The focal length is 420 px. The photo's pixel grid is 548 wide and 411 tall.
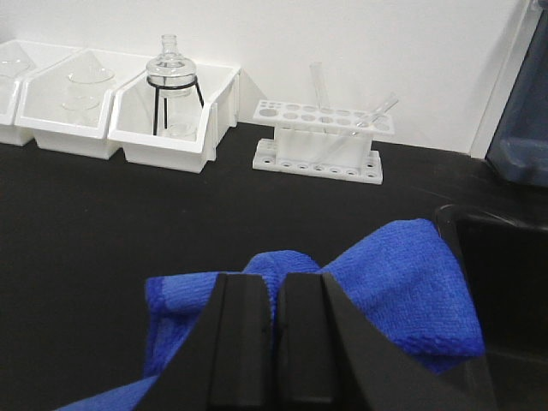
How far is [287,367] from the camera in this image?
8.1 cm

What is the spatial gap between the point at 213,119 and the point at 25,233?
31.1 centimetres

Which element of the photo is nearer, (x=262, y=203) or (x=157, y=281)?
(x=157, y=281)

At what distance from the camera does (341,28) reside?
0.728m

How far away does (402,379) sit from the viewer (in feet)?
0.227

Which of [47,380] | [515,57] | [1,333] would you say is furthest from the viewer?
[515,57]

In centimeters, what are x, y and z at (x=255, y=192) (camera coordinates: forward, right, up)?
(66.2, -2.9, -0.1)

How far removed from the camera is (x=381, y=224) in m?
0.617

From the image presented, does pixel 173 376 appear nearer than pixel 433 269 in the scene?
Yes

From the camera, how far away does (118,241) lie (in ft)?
1.816

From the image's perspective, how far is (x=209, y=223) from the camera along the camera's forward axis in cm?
59.5

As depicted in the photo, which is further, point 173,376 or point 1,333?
point 1,333

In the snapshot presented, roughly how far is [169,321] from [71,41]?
0.856 metres

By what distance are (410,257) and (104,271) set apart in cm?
44.8

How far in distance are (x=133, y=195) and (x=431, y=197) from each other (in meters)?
0.466

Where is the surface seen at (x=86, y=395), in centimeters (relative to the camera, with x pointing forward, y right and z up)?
(38.7, -17.1, -18.5)

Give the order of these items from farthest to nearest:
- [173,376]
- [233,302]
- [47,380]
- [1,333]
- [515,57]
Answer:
[515,57], [1,333], [47,380], [233,302], [173,376]

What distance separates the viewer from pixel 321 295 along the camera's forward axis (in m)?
0.103

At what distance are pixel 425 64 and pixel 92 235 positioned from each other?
1.969 feet

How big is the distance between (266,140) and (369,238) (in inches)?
24.80

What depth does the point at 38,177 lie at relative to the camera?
660mm

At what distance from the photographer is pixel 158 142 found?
0.650 m

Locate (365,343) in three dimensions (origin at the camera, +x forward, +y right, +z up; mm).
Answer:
(81, 17, -29)
